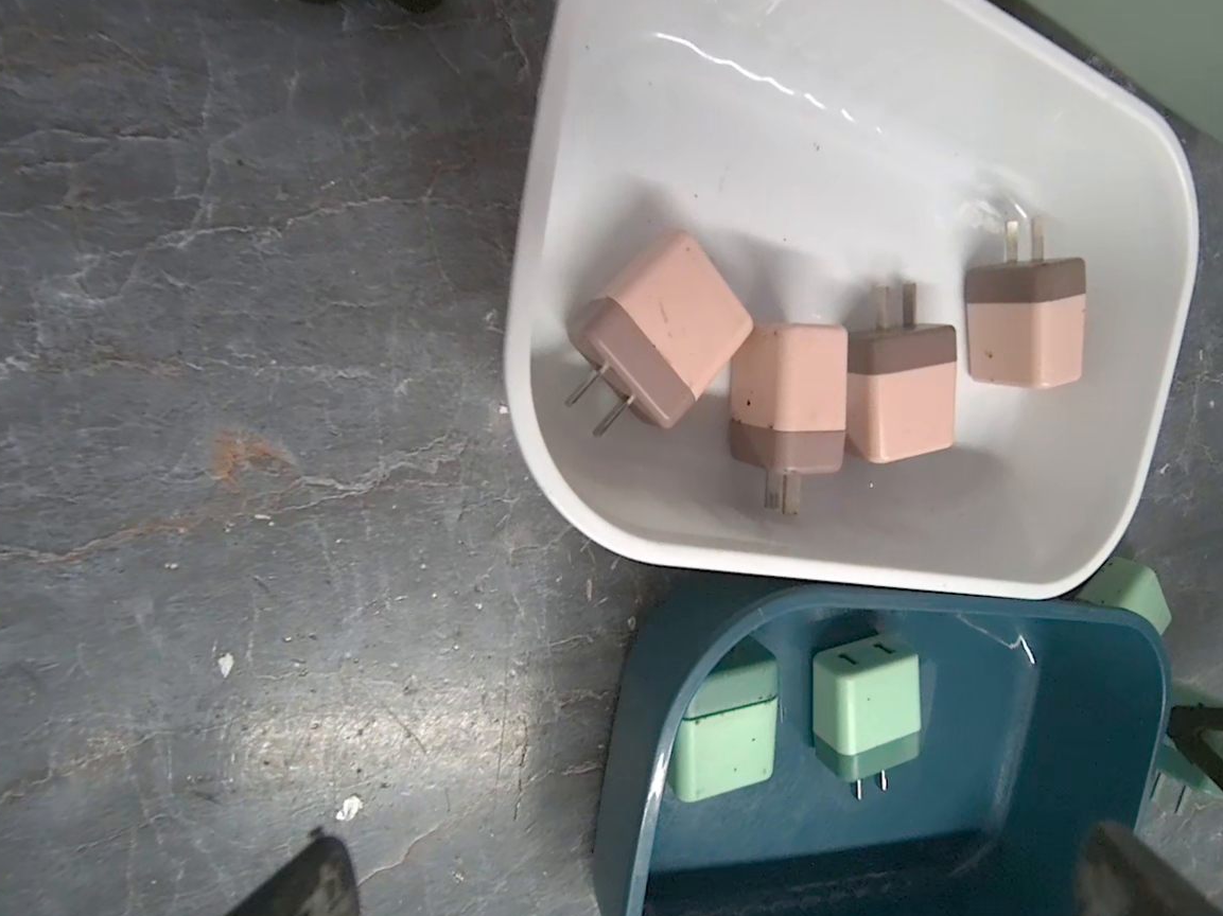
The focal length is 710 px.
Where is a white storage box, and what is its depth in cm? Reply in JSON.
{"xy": [793, 101], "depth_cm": 25.1}
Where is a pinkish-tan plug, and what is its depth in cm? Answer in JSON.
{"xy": [786, 432], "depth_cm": 23.5}
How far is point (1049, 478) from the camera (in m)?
0.31
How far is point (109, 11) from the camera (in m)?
0.18
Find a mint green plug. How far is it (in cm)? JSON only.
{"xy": [863, 675], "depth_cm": 28.6}
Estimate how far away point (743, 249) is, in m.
0.25
